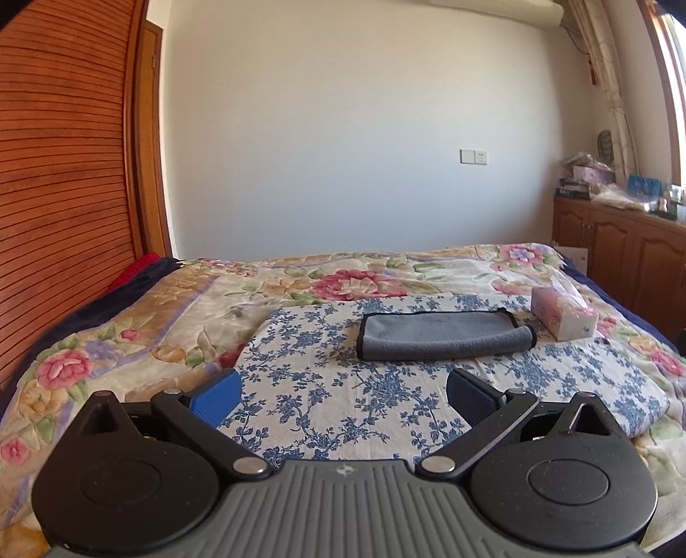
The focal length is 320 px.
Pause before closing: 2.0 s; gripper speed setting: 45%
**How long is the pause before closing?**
The pause before closing is 2.0 s.

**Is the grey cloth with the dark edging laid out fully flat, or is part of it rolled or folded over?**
Part of the grey cloth is rolled or folded over along its near side.

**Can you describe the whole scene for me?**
A gripper is open in front of a wide bed-like surface covered with a colourful floral spread. A white cloth with blue flowers lies on it, with a grey dark-edged cloth and a pink tissue box on top. Behind are a plain pale wall, reddish-brown wood panelling on the left, and a wooden cabinet with items on it near a window on the right.

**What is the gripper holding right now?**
Nothing, it's empty.

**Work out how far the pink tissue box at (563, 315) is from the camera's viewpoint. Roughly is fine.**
~46 centimetres

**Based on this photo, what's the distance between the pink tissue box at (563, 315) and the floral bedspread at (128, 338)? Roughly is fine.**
~84 centimetres

